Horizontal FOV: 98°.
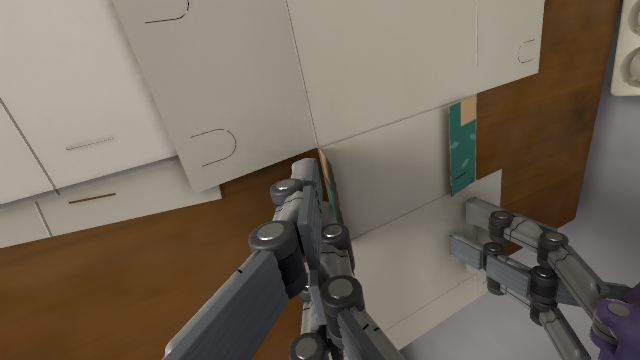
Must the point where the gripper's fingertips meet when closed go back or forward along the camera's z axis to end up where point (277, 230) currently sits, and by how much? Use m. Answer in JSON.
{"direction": "back", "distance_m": 0.065}

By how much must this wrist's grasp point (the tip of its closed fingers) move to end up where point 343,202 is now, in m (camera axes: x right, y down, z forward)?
(0.016, -0.013, 0.040)

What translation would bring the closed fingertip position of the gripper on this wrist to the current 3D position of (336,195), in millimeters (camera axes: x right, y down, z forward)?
(9, -20, -1)

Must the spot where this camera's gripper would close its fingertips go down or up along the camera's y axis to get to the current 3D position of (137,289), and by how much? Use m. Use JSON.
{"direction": "down", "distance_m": 0.031}

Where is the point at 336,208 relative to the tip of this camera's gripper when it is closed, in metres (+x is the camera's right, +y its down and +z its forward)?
(0.010, -0.011, 0.014)

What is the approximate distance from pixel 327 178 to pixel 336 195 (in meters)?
0.024

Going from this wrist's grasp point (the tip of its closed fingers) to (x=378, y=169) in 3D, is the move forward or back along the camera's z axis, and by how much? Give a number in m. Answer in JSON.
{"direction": "forward", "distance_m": 0.044}

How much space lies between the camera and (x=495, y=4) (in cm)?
19.9

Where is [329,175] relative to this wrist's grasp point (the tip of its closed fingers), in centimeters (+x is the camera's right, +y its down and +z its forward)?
(0.5, -3.0, 0.6)

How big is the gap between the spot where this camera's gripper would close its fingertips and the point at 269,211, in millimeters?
38

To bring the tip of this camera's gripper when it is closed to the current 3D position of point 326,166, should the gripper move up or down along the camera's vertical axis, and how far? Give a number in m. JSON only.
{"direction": "up", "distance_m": 0.036}

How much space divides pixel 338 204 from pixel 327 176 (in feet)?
0.077

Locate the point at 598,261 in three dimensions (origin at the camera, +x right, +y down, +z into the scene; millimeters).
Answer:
(377, 110, 380)

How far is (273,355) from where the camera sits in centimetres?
20.4

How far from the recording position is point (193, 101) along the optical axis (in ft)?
0.429

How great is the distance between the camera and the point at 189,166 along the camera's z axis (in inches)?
5.38

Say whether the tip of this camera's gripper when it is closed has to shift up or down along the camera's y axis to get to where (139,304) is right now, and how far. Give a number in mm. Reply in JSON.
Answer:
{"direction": "down", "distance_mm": 40}

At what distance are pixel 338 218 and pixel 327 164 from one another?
0.036 metres

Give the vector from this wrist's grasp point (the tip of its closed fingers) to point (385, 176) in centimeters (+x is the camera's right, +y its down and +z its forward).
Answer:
(4.7, -3.0, 4.9)

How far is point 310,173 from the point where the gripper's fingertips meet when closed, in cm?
3.8
